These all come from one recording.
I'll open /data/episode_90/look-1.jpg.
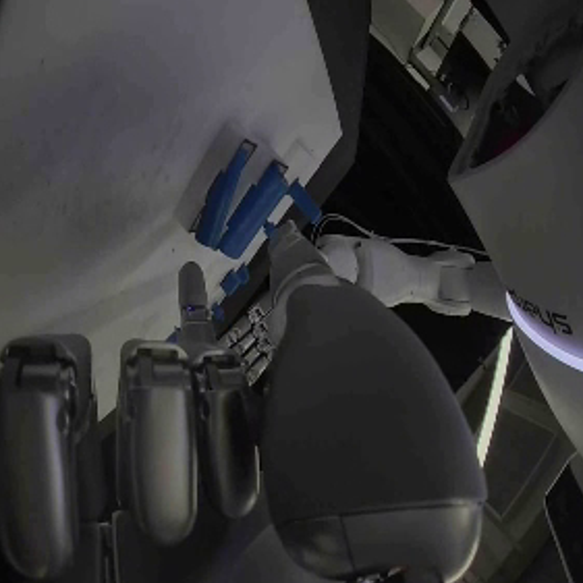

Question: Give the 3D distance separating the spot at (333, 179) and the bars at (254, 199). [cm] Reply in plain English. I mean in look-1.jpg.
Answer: approx 45.6 cm

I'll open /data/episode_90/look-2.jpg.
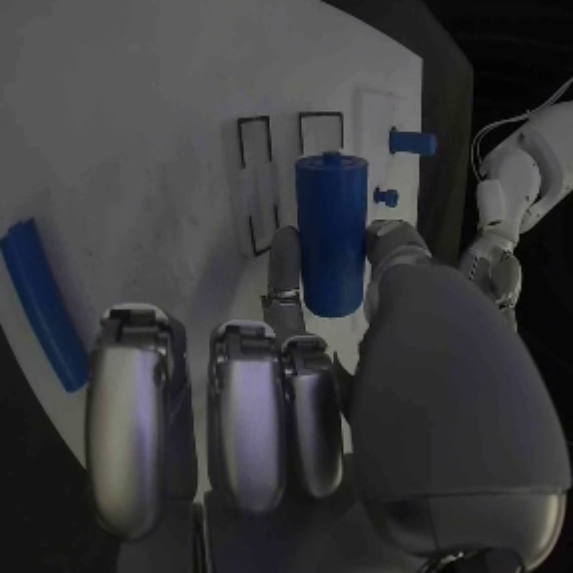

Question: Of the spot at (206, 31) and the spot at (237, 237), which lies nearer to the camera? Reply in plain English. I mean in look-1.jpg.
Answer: Closer: the spot at (206, 31)

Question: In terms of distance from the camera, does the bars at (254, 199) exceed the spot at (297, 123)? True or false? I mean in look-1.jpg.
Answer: false

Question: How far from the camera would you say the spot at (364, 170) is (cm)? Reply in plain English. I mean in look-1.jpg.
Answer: The depth is 120.5 cm.

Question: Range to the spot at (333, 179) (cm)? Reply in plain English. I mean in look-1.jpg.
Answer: The depth is 60.0 cm.

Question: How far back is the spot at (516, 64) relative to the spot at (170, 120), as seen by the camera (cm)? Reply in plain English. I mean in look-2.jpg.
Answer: Just about 54.8 cm.

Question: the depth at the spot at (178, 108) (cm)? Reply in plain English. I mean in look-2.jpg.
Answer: Around 10.8 cm.

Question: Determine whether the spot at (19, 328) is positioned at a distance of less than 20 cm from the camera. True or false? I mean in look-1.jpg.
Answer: true

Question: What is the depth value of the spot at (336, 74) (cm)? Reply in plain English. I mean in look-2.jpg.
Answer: Its depth is about 16.9 cm.

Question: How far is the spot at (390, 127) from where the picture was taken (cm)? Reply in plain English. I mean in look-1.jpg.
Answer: 117.1 cm.

